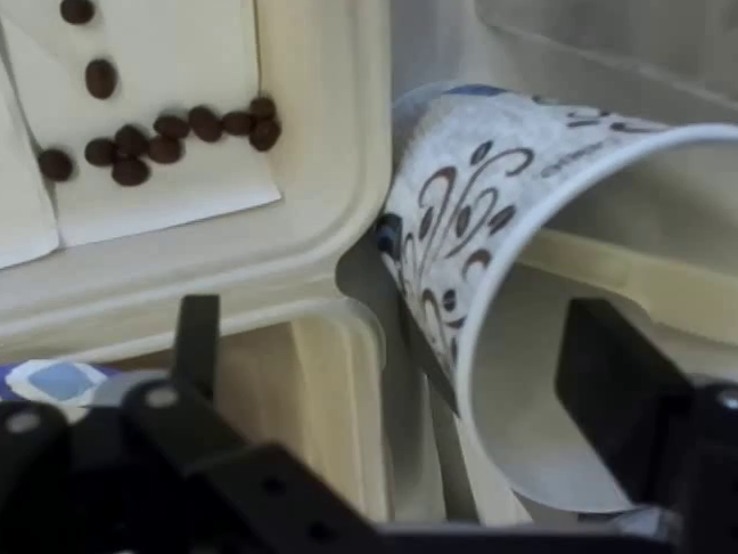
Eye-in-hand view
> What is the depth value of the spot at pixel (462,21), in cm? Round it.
26 cm.
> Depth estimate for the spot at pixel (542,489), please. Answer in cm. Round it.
19 cm.
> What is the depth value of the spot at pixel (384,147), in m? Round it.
0.22 m.
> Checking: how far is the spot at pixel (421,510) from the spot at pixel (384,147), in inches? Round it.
7 in.
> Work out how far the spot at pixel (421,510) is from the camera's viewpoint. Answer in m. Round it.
0.33 m.
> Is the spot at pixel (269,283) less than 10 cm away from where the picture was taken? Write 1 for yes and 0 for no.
0
